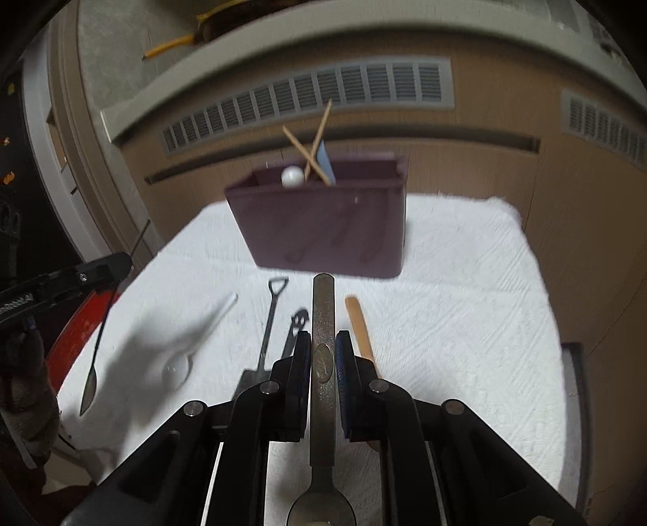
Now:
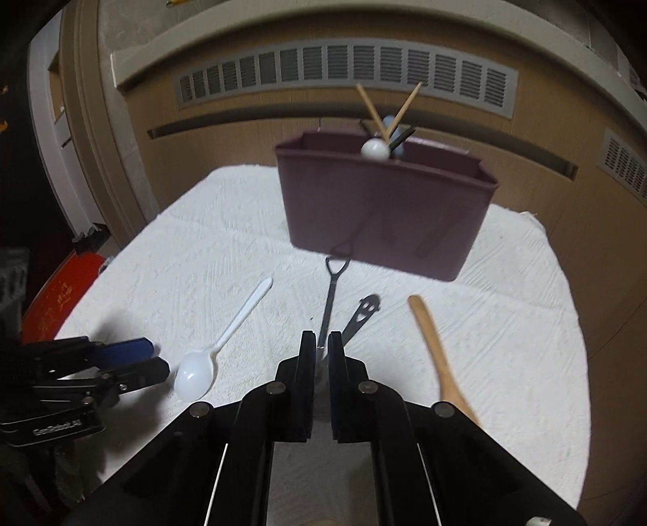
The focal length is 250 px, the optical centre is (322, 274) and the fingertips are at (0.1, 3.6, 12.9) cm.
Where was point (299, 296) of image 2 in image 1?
[255, 307]
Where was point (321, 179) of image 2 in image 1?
[259, 210]
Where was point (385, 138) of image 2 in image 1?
[310, 163]
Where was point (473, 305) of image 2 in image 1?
[412, 299]
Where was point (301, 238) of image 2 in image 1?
[262, 260]
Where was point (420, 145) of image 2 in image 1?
[343, 162]
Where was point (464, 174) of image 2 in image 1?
[385, 179]
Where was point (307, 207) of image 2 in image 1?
[257, 234]
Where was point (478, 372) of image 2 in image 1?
[408, 362]
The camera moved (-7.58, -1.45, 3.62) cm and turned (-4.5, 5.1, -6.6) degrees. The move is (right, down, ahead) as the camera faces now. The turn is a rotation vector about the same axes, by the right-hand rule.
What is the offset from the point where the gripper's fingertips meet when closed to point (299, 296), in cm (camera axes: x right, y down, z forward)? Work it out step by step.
Same point in image 1: (255, 307)
Lens distortion: small
Corrected for the turn = (255, 307) rotated by (4.5, -5.1, 6.6) degrees = (229, 279)
Shift in x = 229 - 299 = -70 px
Pixels from centre = 229 - 322 = -93 px
Depth = (focal length * move right - pixels from centre * move ahead) / shift = (250 * (-7.58) - (-93) * 3.62) / (-70) = (-1895 - (-336.66)) / (-70) = -1558.34 / (-70) = 22.3 cm
Right of the camera = (x - centre x) * depth / focal length = (299 - 322) * 22.3 / 250 = -2.1 cm
Down from the camera = (y - centre y) * depth / focal length = (296 - 274) * 22.3 / 250 = 2.0 cm
From the fingertips = (right, down, depth) - fingertips = (-2.1, 2.0, 22.3) - (0.1, 3.6, 12.9) = (-2.2, -1.6, 9.4) cm
Between the fingers? no
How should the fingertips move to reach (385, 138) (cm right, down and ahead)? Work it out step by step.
Same point in image 1: (310, 163)
Lens distortion: too large to triangulate
Depth by eye: about 20.0 cm
Right of the camera: about 5.8 cm
Down from the camera: about -12.6 cm
From the fingertips = (right, down, depth) - fingertips = (5.8, -12.6, 20.0) - (0.1, 3.6, 12.9) = (5.7, -16.2, 7.1) cm
Between the fingers? no
